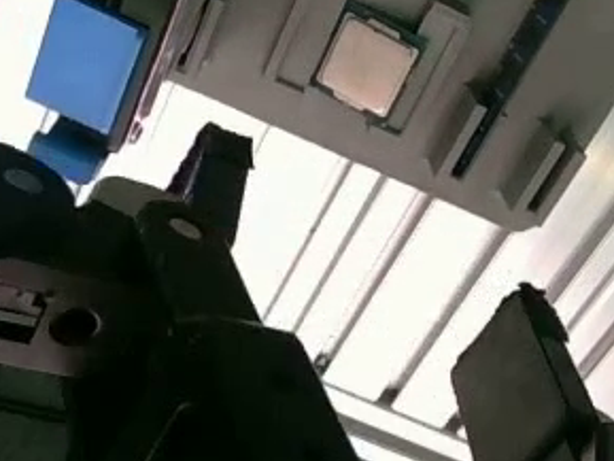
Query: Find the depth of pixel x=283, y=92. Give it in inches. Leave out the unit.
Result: 13.7
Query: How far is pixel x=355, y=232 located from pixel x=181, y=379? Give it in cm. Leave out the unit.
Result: 30.3
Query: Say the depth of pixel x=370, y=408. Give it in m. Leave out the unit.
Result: 0.433
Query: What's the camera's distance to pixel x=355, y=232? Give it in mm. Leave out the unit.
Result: 389
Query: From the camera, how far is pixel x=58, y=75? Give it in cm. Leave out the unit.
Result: 19.4
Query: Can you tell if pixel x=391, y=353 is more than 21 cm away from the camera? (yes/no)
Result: yes
